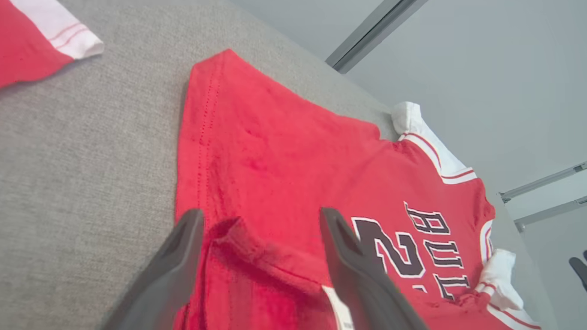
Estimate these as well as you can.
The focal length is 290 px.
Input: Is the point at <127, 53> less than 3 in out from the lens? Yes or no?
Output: no
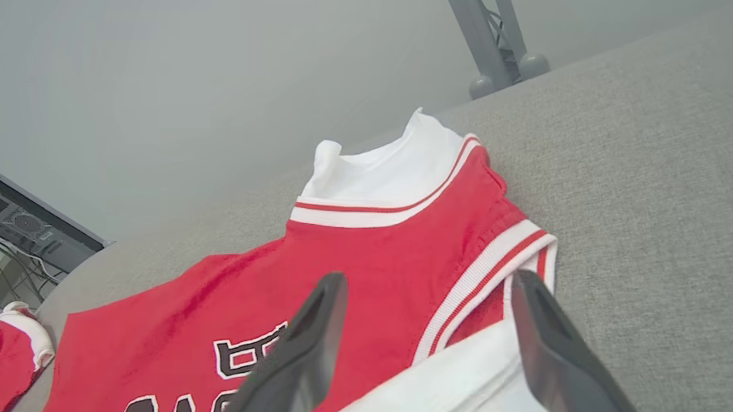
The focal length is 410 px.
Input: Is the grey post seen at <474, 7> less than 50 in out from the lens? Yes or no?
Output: yes
